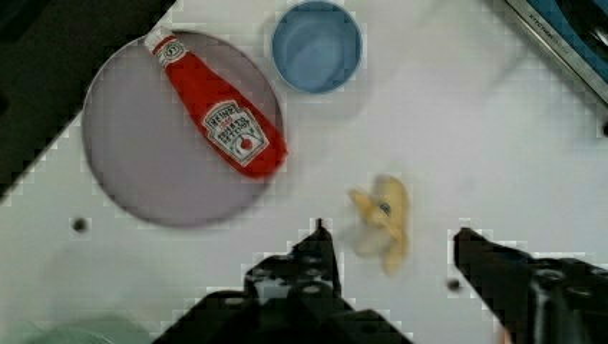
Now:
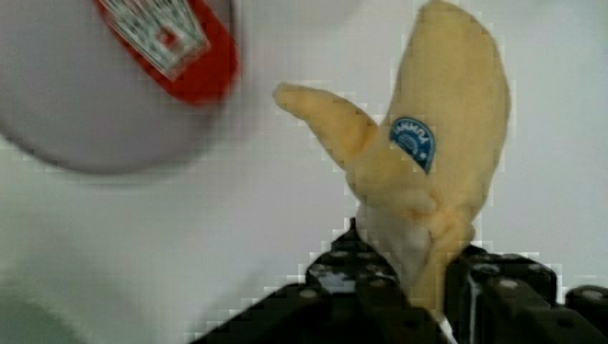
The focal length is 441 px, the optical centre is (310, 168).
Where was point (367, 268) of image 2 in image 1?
on the gripper
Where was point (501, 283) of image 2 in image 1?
on the gripper
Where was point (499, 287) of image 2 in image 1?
on the gripper
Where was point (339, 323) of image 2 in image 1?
on the gripper
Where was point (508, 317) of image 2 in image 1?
on the gripper
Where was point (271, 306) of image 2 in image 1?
on the gripper
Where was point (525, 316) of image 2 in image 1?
on the gripper
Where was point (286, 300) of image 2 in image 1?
on the gripper
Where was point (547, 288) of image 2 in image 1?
on the gripper
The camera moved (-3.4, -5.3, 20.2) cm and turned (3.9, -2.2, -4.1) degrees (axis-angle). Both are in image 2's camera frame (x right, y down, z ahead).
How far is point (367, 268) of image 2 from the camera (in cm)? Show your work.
In image 1: it moves with the camera, so can't triangulate
Estimated depth ≈ 12.7 cm
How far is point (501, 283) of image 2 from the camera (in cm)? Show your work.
In image 1: it moves with the camera, so can't triangulate
Estimated depth ≈ 11.8 cm
